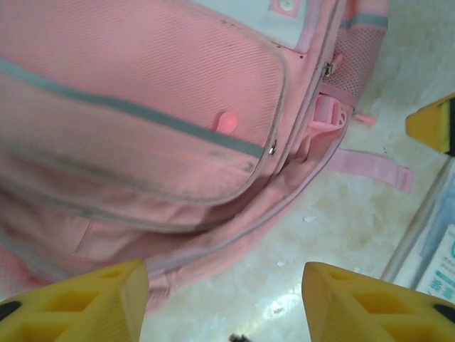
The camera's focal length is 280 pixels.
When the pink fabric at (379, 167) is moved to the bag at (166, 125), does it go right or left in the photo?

Left.

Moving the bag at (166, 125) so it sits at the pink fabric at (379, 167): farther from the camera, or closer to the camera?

Farther.

